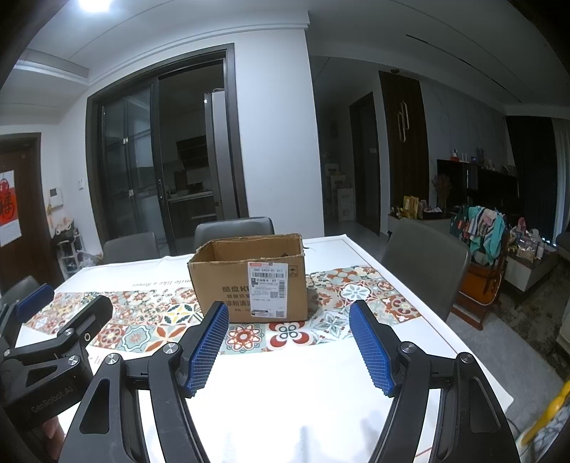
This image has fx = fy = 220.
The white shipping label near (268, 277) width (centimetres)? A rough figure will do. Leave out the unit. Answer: 7
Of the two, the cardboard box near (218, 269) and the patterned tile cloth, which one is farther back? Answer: patterned tile cloth
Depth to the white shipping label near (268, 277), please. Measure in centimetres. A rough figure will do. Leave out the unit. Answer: 40
